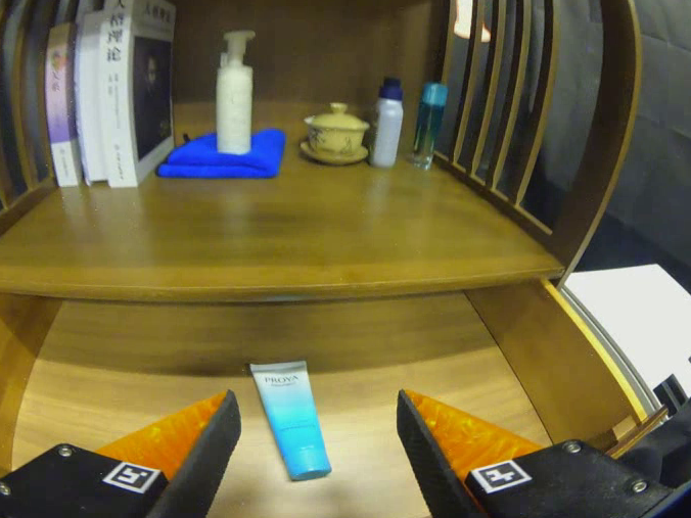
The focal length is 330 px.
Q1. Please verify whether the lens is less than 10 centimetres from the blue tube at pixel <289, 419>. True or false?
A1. false

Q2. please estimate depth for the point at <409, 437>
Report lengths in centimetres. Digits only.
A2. 11.9

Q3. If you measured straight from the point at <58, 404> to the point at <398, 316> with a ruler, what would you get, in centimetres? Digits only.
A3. 34.4

